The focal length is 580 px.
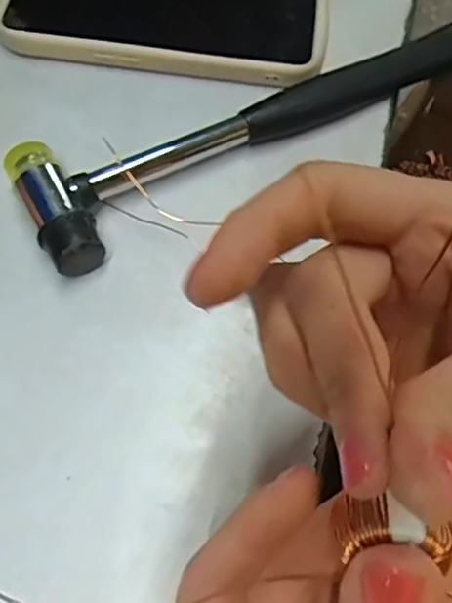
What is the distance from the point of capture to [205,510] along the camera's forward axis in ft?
0.678

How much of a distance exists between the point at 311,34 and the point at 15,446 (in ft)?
0.792

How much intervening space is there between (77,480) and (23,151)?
5.47 inches

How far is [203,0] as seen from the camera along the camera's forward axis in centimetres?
30.2

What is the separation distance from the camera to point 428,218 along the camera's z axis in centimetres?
13.9

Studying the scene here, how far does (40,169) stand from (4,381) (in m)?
0.089

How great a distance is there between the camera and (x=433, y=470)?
101 millimetres

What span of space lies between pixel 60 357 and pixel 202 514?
84 mm

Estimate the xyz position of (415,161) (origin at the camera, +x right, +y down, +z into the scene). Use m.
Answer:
(0.349, -0.258, 1.056)

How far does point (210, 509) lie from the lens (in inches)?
8.12

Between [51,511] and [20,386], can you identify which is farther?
[20,386]

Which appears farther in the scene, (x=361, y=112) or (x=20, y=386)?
(x=361, y=112)

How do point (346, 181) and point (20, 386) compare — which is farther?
point (20, 386)

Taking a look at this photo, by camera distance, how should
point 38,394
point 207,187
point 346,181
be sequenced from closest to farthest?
point 346,181, point 38,394, point 207,187

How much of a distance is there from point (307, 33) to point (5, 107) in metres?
0.156

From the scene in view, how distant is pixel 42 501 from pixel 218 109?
0.194m

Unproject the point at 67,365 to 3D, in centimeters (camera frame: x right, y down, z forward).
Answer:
(-6.3, 2.5, 23.2)

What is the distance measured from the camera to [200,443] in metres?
0.215

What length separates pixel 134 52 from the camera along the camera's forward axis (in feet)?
0.929

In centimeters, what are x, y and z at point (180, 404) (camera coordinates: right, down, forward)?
(-1.7, 3.9, 22.1)

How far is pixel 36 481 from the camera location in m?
0.212

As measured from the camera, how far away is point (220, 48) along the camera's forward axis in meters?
0.287

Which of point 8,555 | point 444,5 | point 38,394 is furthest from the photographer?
point 444,5
